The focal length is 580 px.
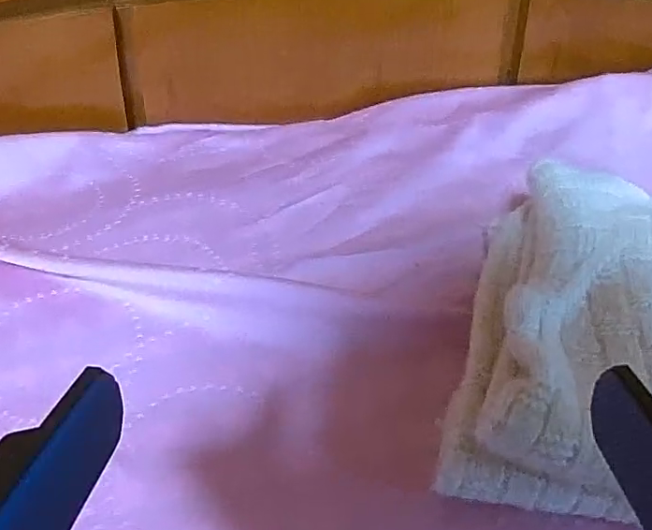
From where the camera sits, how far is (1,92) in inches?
18.31

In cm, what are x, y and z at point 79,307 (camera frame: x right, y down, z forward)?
(-14.9, 2.8, 32.7)

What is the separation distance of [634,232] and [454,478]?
16.3 centimetres

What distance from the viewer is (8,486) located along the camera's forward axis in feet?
0.22

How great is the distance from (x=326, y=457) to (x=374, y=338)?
79 millimetres

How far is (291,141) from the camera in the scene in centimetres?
49.2

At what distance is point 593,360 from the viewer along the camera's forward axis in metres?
0.22

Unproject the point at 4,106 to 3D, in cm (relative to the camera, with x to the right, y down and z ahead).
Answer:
(-30.9, -14.3, 47.4)

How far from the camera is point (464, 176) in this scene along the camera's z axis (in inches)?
17.07

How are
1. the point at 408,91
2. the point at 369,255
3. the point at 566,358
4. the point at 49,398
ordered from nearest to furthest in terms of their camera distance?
the point at 566,358
the point at 49,398
the point at 369,255
the point at 408,91

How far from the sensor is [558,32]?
55.5 cm

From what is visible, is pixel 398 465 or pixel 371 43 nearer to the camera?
pixel 398 465

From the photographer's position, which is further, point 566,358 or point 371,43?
point 371,43

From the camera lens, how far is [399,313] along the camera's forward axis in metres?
0.32

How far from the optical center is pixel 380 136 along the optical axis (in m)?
0.48

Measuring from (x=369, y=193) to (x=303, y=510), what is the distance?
0.24m

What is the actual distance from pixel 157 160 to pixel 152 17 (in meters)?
0.13
